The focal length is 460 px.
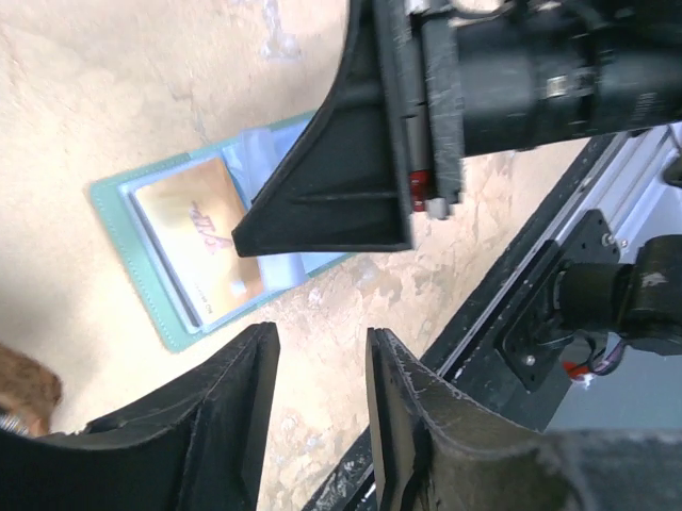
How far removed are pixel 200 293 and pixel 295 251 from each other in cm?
9.0

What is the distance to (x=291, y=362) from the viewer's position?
12.26 inches

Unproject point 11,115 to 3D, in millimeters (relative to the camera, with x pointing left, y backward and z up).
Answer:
(167, -232, 71)

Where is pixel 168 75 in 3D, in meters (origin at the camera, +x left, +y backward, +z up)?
(0.102, -0.271, 0.107)

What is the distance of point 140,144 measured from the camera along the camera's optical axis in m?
0.262

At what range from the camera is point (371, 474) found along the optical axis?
345 mm

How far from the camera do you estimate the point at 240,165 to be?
0.940ft

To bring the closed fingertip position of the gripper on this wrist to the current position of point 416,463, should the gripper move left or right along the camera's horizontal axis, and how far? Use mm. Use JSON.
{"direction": "right", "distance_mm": 17}

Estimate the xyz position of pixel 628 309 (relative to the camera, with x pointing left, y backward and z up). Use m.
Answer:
(-0.230, -0.363, -0.043)

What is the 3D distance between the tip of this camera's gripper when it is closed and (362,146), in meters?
0.079

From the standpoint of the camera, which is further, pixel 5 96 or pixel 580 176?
pixel 580 176

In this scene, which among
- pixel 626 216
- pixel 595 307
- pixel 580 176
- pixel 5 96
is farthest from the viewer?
pixel 626 216

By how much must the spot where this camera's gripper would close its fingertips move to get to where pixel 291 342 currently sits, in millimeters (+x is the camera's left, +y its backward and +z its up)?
(27, -163, -34)

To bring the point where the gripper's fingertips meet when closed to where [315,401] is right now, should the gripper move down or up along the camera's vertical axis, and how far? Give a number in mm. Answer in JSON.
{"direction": "down", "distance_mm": 77}

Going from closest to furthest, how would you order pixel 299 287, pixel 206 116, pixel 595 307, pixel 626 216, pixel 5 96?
1. pixel 5 96
2. pixel 206 116
3. pixel 299 287
4. pixel 595 307
5. pixel 626 216

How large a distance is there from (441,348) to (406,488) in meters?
0.321

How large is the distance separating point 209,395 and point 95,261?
0.656 ft

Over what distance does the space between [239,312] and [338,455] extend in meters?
0.134

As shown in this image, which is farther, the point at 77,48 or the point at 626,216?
the point at 626,216

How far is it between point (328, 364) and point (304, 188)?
16.8 centimetres

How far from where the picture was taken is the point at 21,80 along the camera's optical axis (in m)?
0.234

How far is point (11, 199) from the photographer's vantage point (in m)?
0.231

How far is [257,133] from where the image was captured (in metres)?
0.295

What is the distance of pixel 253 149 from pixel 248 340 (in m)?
0.196

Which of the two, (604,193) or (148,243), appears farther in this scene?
(604,193)

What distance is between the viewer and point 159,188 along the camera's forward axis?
265 mm

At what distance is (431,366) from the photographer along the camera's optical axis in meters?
0.376
